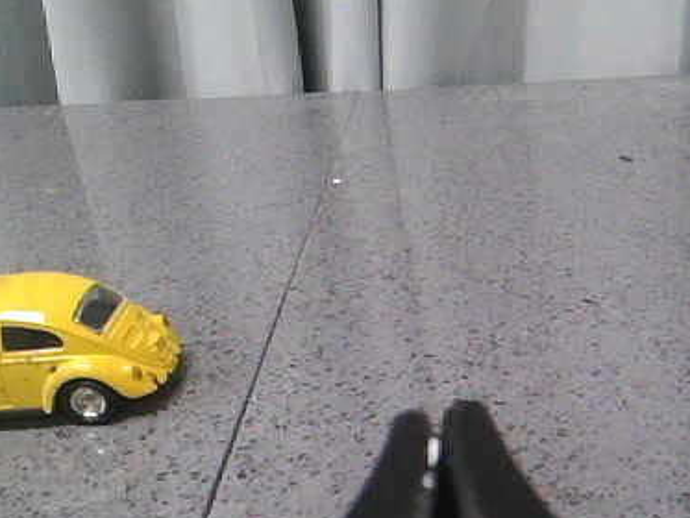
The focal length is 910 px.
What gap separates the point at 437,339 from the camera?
337 millimetres

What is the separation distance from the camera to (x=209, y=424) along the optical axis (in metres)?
0.304

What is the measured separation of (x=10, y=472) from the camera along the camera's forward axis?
11.53 inches

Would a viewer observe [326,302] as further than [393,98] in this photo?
No

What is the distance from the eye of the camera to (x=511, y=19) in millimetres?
699

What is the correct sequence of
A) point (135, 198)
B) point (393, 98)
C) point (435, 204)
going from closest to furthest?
point (435, 204), point (135, 198), point (393, 98)

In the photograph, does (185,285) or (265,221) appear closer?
(185,285)

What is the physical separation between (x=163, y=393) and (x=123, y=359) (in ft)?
0.075

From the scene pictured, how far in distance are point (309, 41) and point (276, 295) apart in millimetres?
362

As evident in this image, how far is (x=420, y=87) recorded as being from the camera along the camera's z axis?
0.681 m

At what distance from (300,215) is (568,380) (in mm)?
200

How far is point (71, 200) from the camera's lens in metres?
0.517

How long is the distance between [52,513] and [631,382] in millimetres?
182

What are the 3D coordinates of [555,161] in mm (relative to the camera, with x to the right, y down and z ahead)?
(119, -55, 505)

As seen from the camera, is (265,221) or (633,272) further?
(265,221)

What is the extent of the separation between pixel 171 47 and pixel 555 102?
301mm

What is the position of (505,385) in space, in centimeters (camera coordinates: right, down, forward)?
(5.4, 4.3, 30.3)

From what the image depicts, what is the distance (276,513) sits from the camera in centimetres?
25.9

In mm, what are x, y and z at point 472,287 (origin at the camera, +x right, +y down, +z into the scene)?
(53, 12, 373)

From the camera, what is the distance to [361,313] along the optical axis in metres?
0.361

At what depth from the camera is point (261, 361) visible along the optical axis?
33.9 cm

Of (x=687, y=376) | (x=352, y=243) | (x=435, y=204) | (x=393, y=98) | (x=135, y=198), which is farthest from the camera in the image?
(x=393, y=98)

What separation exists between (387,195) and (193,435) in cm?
21.3
